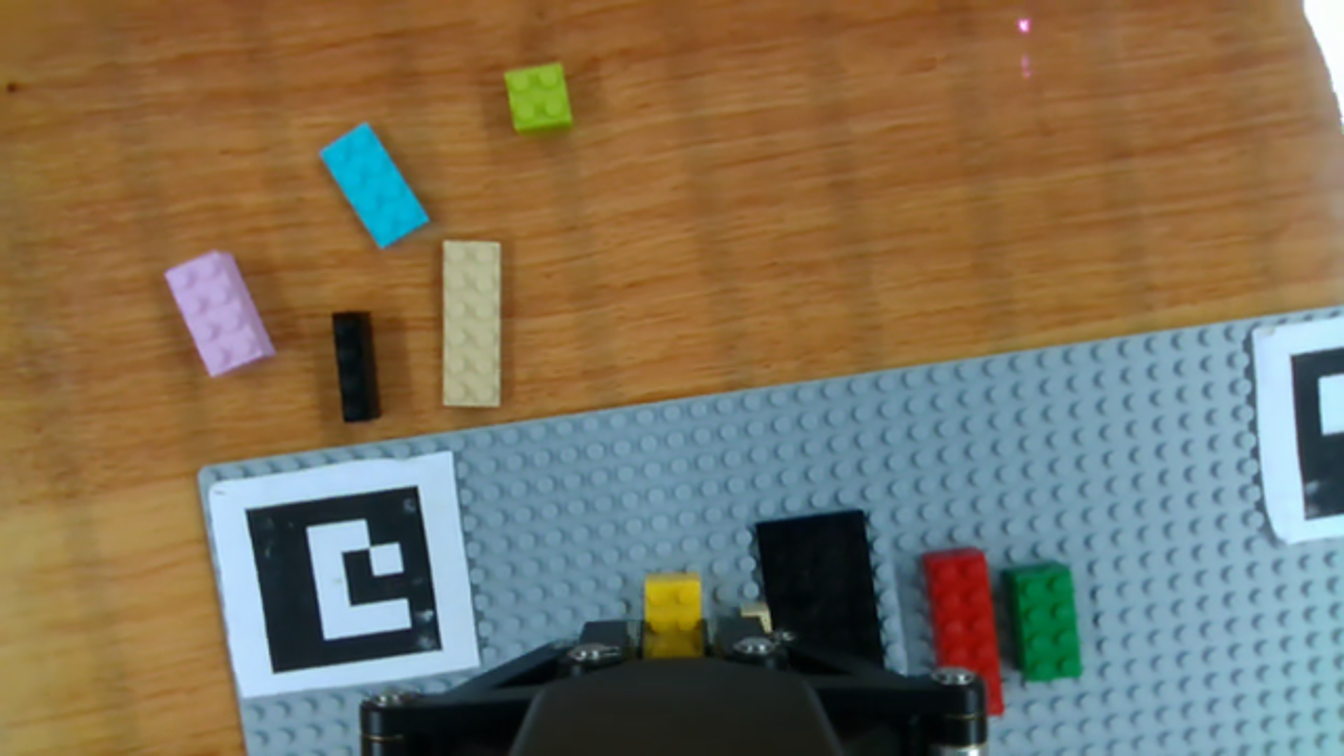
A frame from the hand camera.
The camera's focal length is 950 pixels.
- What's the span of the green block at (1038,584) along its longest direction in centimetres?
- I make the green block at (1038,584) about 3.4 cm.
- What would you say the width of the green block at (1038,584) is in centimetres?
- 1.8 cm
